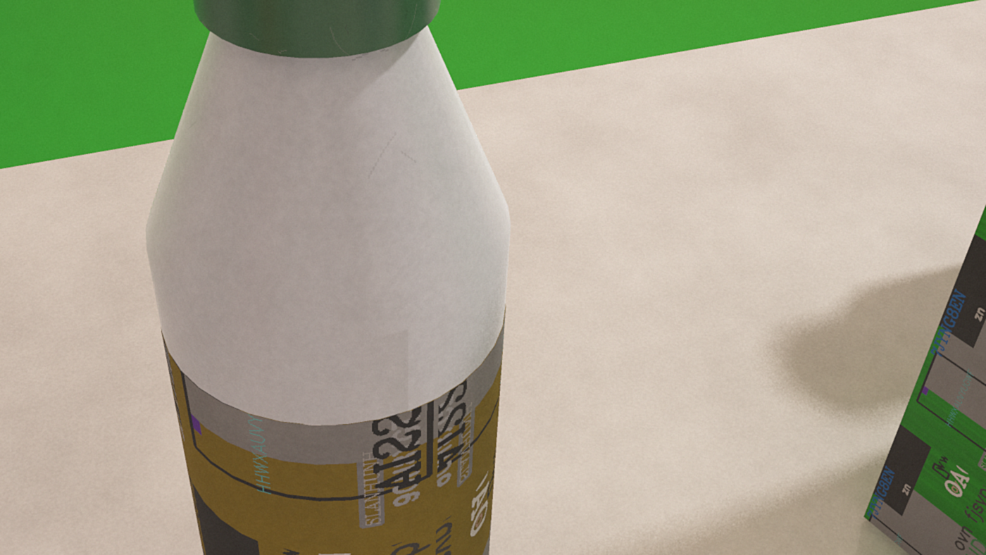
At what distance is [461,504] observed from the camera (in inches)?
7.18

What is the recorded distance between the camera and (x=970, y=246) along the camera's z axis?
0.703ft

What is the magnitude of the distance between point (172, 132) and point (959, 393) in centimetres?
132.3

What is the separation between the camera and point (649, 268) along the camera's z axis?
33.0 cm

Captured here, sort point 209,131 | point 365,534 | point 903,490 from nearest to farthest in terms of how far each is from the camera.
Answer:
point 209,131 < point 365,534 < point 903,490

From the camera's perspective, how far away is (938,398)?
0.234 metres

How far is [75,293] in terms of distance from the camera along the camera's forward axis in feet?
1.023

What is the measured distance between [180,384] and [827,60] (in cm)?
32.1

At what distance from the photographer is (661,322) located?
0.313 metres

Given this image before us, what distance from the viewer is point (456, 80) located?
5.145 ft

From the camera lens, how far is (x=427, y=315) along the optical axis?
0.151 m

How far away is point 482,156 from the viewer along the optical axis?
161mm

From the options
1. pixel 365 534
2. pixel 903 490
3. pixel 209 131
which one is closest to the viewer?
pixel 209 131

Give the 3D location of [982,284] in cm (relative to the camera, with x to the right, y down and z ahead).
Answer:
(9.0, 0.1, 21.5)

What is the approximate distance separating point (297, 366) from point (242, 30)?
4.3cm

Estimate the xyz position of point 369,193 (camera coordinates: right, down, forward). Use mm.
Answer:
(-15, -10, 142)

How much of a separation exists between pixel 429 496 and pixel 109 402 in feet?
0.448

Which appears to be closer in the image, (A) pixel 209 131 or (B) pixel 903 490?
(A) pixel 209 131

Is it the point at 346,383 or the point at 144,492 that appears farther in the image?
the point at 144,492

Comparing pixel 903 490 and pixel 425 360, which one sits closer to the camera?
pixel 425 360

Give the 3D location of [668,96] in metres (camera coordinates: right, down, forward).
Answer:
(0.060, -0.062, 0.401)

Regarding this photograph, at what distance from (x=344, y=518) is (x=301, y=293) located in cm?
4.1

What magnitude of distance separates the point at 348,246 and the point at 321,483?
39 mm
